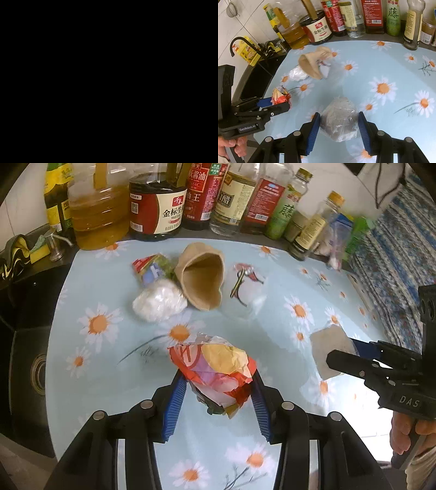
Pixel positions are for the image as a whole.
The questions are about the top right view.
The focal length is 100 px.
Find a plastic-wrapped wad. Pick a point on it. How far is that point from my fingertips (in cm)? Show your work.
Where the fingertips would meet: at (338, 117), depth ≈ 12.9 cm
Plastic-wrapped wad: at (339, 120), depth ≈ 10.0 cm
Ahead = object depth − fingertip depth = 10.0 − 12.9 = -2.9 cm
Right of the fingertips ≈ 0.0 cm
Down from the fingertips ≈ -0.5 cm
Distance = √(ahead² + right² + down²) = √((-2.9)² + 0.0² + (-0.5)²) = 2.9 cm
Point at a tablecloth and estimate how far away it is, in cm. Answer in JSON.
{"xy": [395, 64], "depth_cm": 21.5}
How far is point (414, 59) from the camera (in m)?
0.20
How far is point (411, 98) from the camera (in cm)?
16.7
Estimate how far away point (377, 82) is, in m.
0.21
